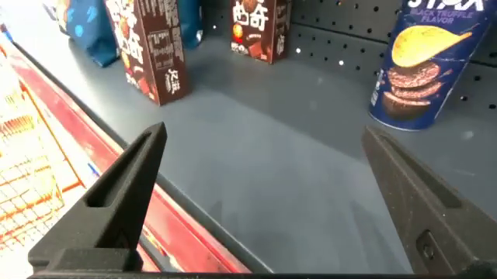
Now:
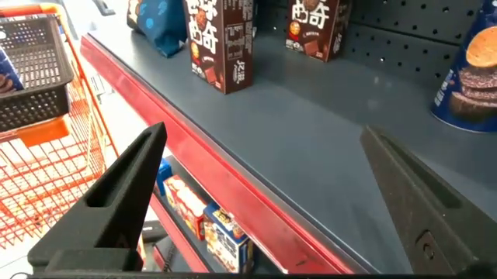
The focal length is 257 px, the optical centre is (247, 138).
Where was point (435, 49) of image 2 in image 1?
[371, 47]
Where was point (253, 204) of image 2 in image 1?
[179, 227]
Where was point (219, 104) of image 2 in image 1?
[153, 117]
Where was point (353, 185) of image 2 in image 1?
[285, 197]
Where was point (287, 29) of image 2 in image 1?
[231, 31]
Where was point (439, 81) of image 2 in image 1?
[375, 80]
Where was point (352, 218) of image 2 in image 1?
[280, 235]
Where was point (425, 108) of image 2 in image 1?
[363, 108]
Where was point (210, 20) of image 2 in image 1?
[131, 28]
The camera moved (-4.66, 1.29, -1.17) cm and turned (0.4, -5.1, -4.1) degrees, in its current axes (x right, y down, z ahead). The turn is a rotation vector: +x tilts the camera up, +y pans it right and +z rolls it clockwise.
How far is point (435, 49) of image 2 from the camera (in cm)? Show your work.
Match in image 1: (371, 47)
Lens distortion: small
With the camera's turn undone = (371, 47) rotated by (-0.4, 5.1, 4.1) degrees = (407, 55)
Parallax in x = 407 - 435 = -28 px
Pixels from centre = 407 - 247 = 160 px
Depth = (focal length * move right - pixels from centre * move ahead) / parallax = (257 * (-4.66) - 160 * (-1.17)) / (-28) = (-1197.62 - (-187.2)) / (-28) = -1010.42 / (-28) = 36.1 cm
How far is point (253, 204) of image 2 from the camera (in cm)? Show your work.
Match in image 1: (179, 227)
Lens distortion: small
With the camera's turn undone = (179, 227) rotated by (-0.4, 5.1, 4.1) degrees = (197, 223)
Parallax in x = 197 - 253 = -56 px
Pixels from centre = 197 - 247 = -50 px
Depth = (focal length * move right - pixels from centre * move ahead) / parallax = (257 * (-4.66) - (-50) * (-1.17)) / (-56) = (-1197.62 - 58.5) / (-56) = -1256.12 / (-56) = 22.4 cm
